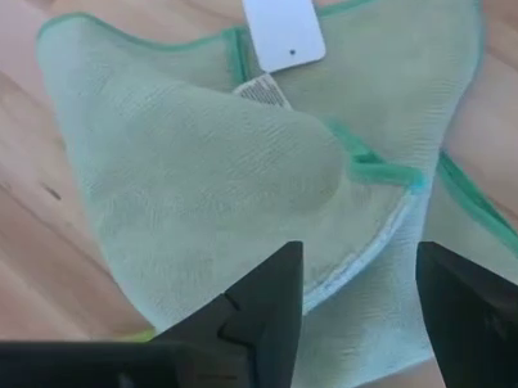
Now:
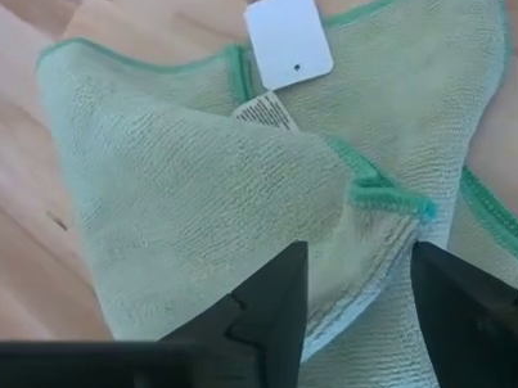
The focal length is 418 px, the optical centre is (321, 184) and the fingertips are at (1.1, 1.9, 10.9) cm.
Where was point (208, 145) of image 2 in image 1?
[216, 121]
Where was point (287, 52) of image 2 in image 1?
[283, 37]
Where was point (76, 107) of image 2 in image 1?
[84, 80]
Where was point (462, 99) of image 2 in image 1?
[441, 88]
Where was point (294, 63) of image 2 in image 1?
[290, 48]
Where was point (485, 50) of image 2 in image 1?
[462, 46]
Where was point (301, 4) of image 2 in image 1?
out of view
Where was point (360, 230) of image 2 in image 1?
[357, 199]
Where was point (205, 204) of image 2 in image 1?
[210, 174]
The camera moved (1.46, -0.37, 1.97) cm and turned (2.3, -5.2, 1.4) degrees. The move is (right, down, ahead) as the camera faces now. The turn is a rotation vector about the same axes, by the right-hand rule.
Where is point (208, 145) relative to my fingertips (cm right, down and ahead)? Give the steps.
Same point in image 1: (216, 121)
Lens distortion: small
Corrected for the turn = (216, 121) rotated by (-2.3, 5.2, -1.4) degrees = (255, 141)
Parallax in x = 255 − 208 = 47 px
Pixels from centre = 255 − 321 = -66 px
Depth = (focal length × move right − pixels from centre × move ahead) / parallax = (418 × 1.46 − (-66) × 1.97) / 47 = (610.28 − (-130.02)) / 47 = 740.3 / 47 = 15.8 cm
Right of the camera = (x − centre x) × depth / focal length = (208 − 321) × 15.8 / 418 = -4.3 cm
Down from the camera = (y − centre y) × depth / focal length = (145 − 184) × 15.8 / 418 = -1.5 cm
From the fingertips = (right, down, depth) − fingertips = (-4.3, -1.5, 15.8) − (1.1, 1.9, 10.9) = (-5.4, -3.4, 4.9) cm
Would the fingertips close on that exact spot? no
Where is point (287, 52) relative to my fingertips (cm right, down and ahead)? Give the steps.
Same point in image 1: (283, 37)
Lens distortion: small
Corrected for the turn = (283, 37) rotated by (-2.3, 5.2, -1.4) degrees = (318, 57)
Parallax in x = 318 − 287 = 31 px
Pixels from centre = 318 − 321 = -3 px
Depth = (focal length × move right − pixels from centre × move ahead) / parallax = (418 × 1.46 − (-3) × 1.97) / 31 = (610.28 − (-5.91)) / 31 = 616.19 / 31 = 19.9 cm
Right of the camera = (x − centre x) × depth / focal length = (287 − 321) × 19.9 / 418 = -1.6 cm
Down from the camera = (y − centre y) × depth / focal length = (52 − 184) × 19.9 / 418 = -6.3 cm
From the fingertips = (right, down, depth) − fingertips = (-1.6, -6.3, 19.9) − (1.1, 1.9, 10.9) = (-2.7, -8.2, 9.0) cm
Would the fingertips close on that exact spot? no
